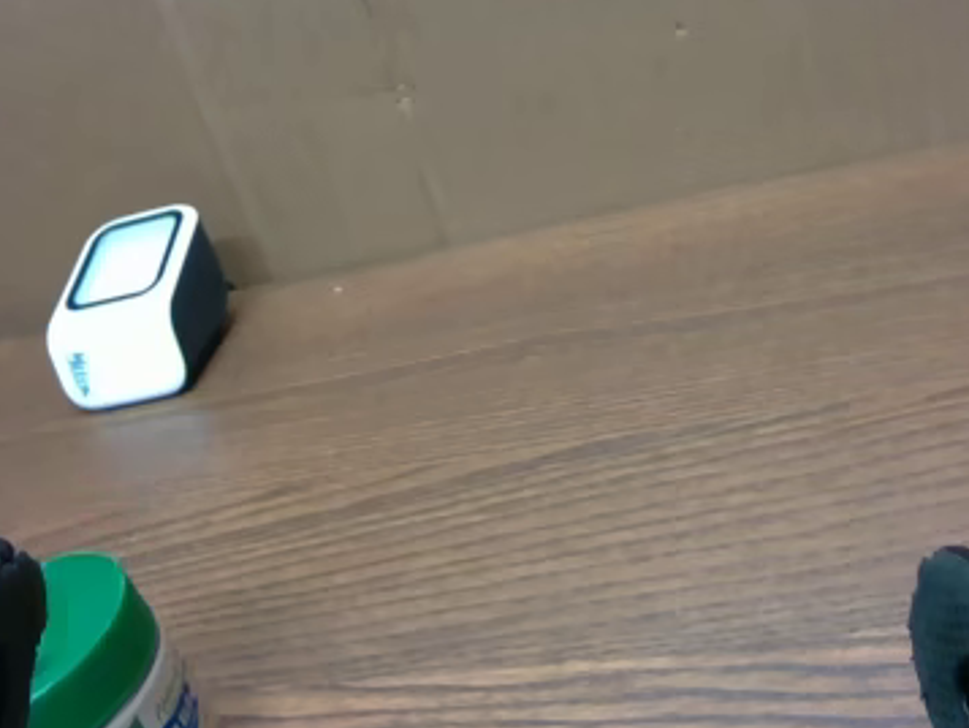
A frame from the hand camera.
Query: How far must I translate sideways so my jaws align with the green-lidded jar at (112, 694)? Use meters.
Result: 0.112 m left or so.
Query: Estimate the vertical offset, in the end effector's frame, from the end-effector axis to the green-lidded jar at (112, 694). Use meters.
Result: The gripper should go 0.148 m down.
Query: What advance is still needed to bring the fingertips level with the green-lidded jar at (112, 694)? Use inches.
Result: The green-lidded jar at (112, 694) is 4.2 in ahead.
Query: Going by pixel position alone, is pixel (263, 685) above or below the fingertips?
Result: Pixel (263, 685) appears below the fingertips in the camera image.
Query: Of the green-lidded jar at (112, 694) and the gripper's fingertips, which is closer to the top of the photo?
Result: The gripper's fingertips are closer to the top edge than the green-lidded jar at (112, 694).
